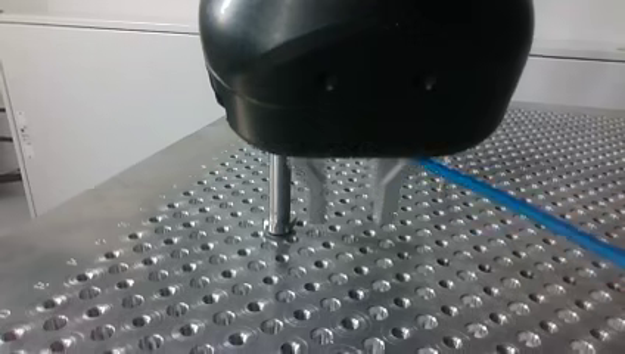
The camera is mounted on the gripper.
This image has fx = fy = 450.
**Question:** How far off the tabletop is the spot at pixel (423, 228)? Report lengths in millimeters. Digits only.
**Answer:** 0

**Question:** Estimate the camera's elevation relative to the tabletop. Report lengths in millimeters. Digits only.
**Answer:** 120

